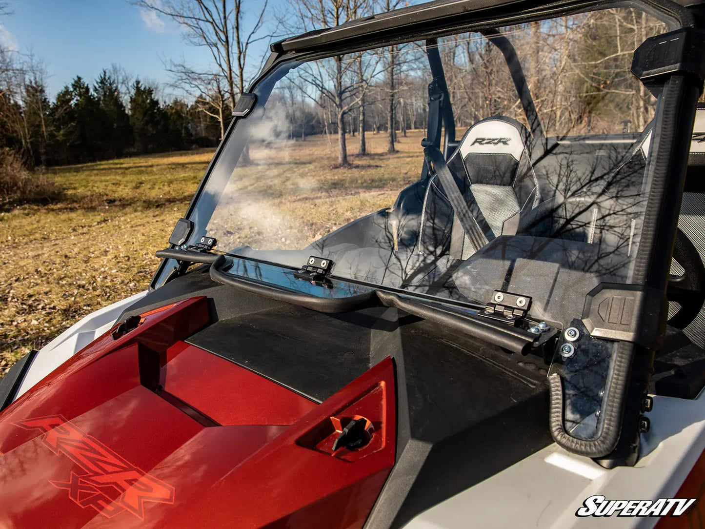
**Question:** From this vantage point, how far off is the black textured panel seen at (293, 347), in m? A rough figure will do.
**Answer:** 1.7 m.

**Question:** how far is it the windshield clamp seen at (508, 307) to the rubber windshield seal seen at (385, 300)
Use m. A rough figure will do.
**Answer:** 0.3 m.

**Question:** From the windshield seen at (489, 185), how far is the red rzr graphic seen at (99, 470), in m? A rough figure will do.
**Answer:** 1.1 m.

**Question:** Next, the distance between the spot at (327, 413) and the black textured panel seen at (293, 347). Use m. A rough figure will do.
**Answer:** 0.3 m.

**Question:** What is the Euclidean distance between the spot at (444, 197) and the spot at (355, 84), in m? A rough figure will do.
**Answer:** 0.4 m.

